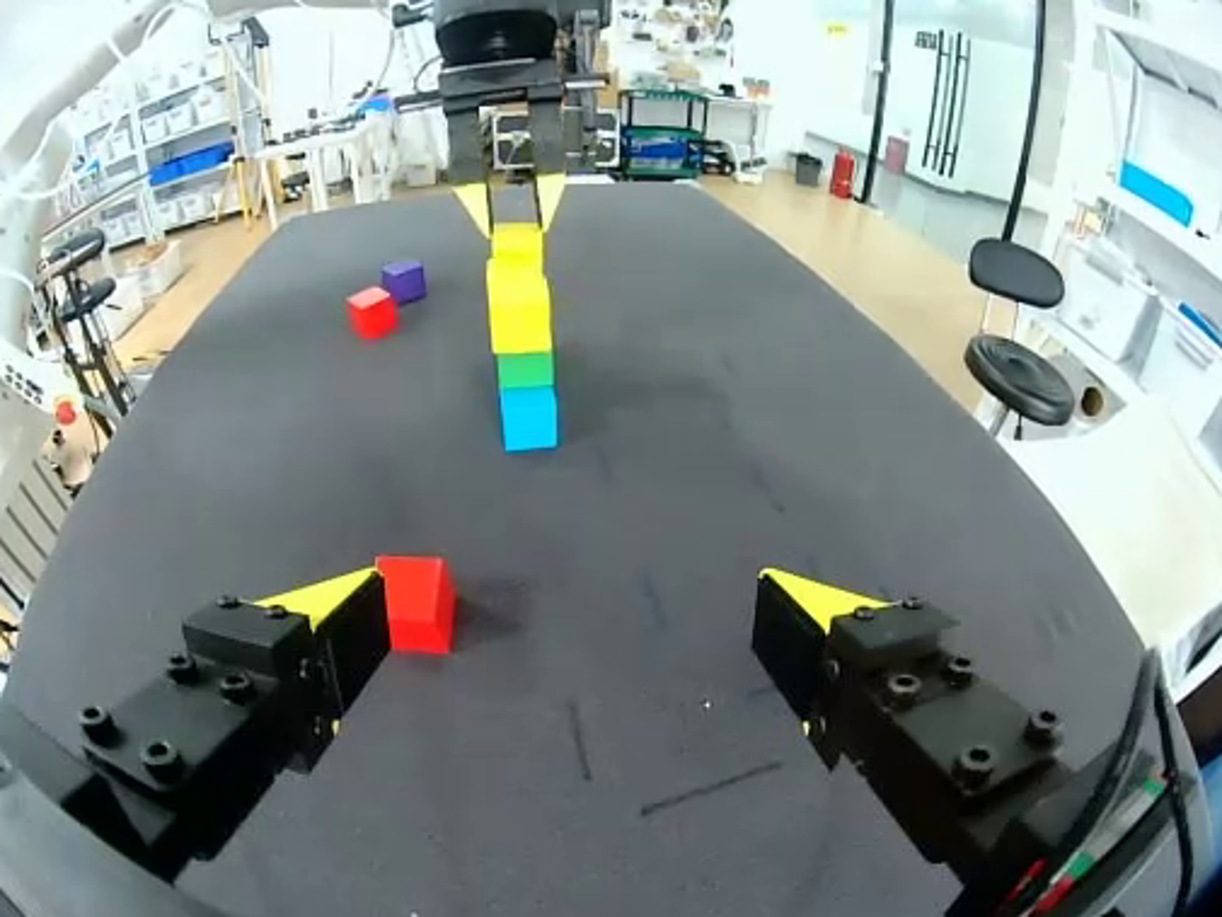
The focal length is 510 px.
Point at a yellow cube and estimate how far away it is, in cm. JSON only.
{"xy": [516, 289], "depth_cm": 25.7}
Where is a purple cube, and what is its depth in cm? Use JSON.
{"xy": [405, 281], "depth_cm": 42.6}
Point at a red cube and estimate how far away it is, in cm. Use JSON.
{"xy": [419, 591], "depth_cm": 18.1}
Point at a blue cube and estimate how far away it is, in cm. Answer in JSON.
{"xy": [528, 405], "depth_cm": 27.8}
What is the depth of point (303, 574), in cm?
21.3
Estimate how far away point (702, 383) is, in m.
0.349
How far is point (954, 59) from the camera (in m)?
2.584
